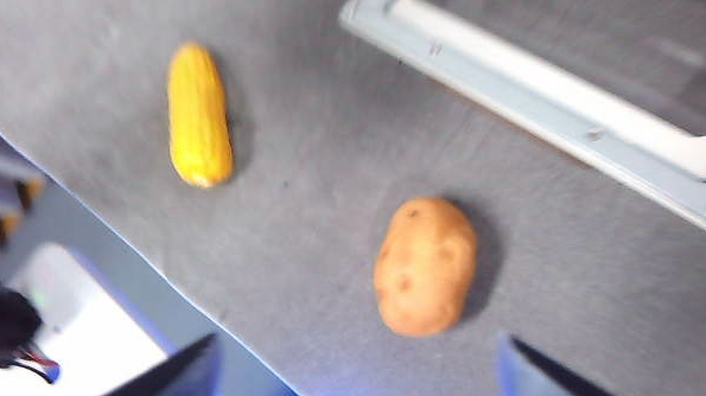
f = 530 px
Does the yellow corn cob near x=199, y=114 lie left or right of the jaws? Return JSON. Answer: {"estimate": "left"}
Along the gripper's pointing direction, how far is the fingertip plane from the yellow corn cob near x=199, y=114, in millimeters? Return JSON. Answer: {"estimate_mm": 333}
